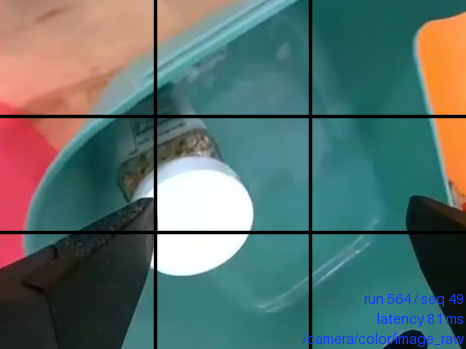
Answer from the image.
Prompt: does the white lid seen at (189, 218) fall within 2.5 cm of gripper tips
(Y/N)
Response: N

